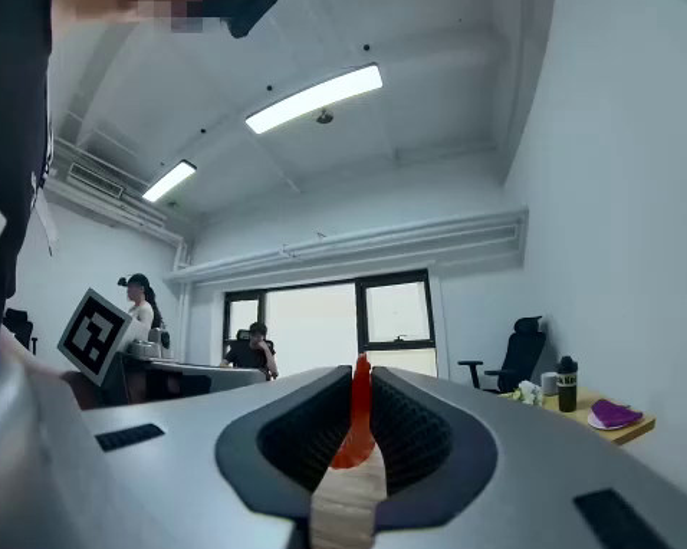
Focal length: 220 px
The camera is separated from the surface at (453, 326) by 211.0 cm.
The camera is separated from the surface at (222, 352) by 363.6 cm.
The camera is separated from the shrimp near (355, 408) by 10.0 cm.
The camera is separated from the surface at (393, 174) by 263.5 cm.
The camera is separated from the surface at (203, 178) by 299.3 cm.
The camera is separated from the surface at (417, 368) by 245.7 cm.
